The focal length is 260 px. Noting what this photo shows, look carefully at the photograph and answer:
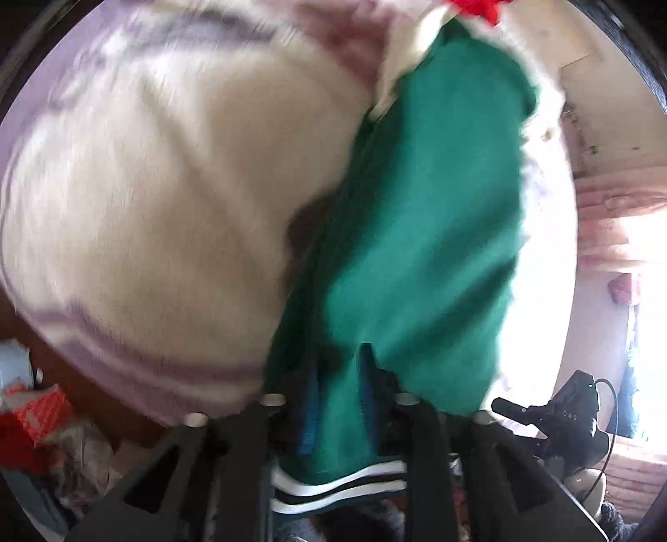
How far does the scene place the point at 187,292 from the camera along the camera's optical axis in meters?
0.175

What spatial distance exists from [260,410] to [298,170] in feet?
0.656

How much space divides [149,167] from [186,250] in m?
0.085

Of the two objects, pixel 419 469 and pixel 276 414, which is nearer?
pixel 419 469

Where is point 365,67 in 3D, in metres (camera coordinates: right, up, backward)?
(0.037, 0.282, -0.249)

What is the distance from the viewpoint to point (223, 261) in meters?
0.188

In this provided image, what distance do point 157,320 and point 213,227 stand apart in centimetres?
8.7

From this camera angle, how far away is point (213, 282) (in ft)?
0.604

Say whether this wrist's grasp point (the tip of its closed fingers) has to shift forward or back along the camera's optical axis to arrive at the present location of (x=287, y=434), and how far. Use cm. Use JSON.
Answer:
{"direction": "back", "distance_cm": 6.4}

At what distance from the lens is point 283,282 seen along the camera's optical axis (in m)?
0.205

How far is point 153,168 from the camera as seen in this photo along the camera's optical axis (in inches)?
6.32

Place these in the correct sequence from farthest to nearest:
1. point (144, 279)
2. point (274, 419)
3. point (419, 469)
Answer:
point (144, 279) → point (274, 419) → point (419, 469)

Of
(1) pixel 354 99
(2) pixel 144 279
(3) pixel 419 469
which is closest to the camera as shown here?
(3) pixel 419 469

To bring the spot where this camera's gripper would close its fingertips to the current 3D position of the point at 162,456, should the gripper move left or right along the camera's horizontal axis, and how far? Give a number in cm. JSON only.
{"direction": "left", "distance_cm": 4.8}

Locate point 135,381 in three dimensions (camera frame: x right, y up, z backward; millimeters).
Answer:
(-168, -82, -153)

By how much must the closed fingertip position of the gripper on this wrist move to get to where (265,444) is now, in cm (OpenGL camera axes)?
(-1.9, -0.8, 7.4)

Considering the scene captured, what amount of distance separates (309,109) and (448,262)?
20.0 cm

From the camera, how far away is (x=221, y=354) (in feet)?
0.607

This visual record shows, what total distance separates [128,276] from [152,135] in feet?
0.413

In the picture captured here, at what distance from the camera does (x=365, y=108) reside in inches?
9.82

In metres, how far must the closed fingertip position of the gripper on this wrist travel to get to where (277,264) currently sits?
0.101

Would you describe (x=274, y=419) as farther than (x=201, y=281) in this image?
No

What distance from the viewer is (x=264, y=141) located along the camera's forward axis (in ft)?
0.657

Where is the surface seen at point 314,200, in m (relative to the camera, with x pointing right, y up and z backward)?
(-0.020, 0.072, -0.219)

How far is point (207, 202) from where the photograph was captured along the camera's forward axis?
18.2 centimetres
